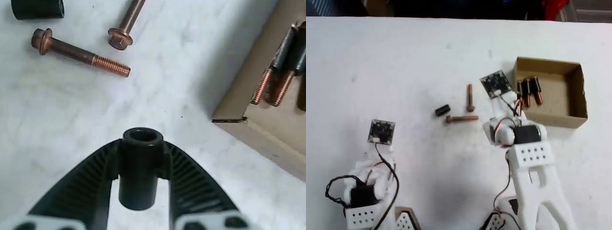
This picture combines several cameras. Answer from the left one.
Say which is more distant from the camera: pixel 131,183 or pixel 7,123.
Pixel 7,123.
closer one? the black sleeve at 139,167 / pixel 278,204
The black sleeve at 139,167.
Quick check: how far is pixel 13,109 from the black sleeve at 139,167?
12.1 centimeters.
